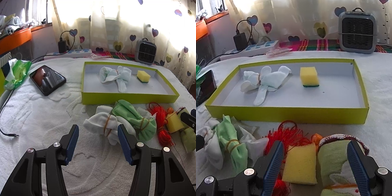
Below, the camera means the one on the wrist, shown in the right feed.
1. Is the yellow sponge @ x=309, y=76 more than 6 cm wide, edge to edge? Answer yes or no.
no
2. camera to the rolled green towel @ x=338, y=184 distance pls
about 11 cm
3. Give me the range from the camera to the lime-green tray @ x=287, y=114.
about 20 cm
